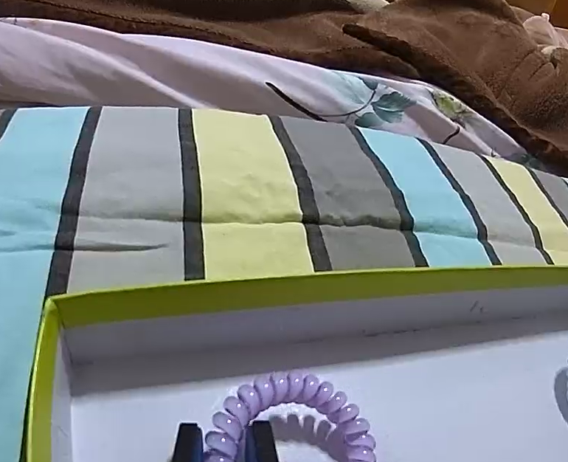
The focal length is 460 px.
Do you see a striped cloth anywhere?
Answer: Yes
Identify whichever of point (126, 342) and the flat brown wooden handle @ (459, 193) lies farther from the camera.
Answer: Can't see any flat brown wooden handle
